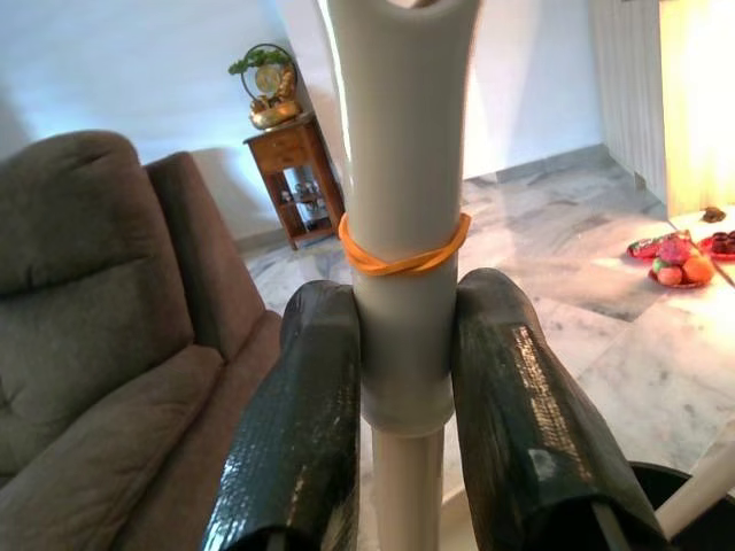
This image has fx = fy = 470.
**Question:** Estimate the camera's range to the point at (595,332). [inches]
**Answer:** 52.6 inches.

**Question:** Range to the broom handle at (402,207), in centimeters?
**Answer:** 7.3 centimeters.

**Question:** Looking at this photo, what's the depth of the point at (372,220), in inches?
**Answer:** 3.0 inches.

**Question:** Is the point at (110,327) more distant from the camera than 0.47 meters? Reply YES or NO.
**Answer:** YES.

